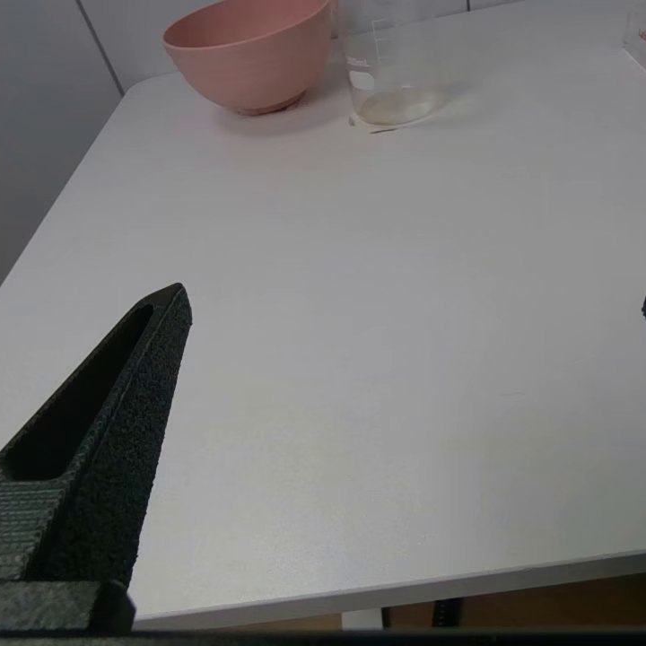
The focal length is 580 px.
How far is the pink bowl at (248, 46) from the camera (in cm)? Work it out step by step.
True size ~ 12.8 cm
Edge pixels: (170, 56), (327, 56)
Apparent size = 327 - 170 = 157 px
Distance from the camera = focal length * true size / apparent size = 580 * 12.8 / 157 = 47.3 cm
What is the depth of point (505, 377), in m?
0.264
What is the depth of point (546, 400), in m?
0.252
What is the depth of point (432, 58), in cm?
46.6
